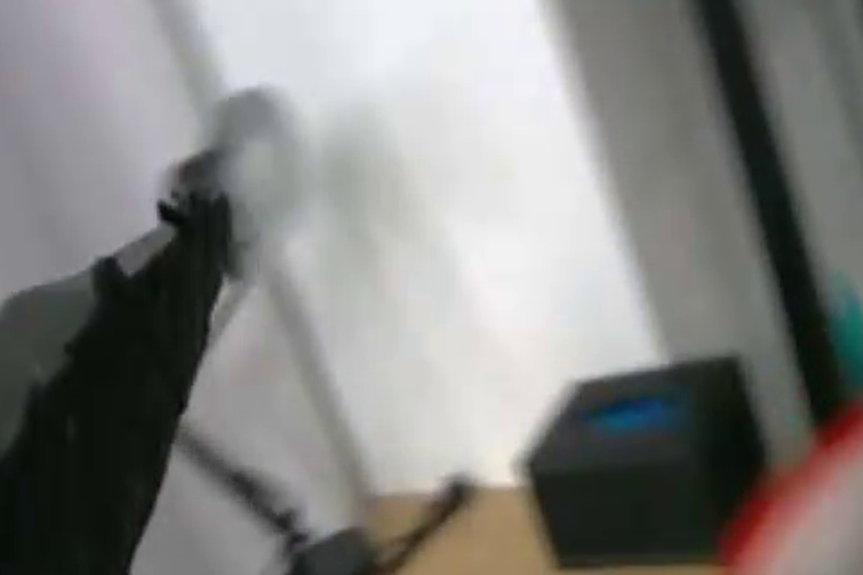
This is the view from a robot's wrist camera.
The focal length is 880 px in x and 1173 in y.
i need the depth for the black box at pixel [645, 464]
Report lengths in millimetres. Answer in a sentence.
The distance between the lens and the black box at pixel [645, 464] is 767mm.

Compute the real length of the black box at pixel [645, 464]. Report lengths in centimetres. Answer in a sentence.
The real-world length of the black box at pixel [645, 464] comes to approximately 22cm.

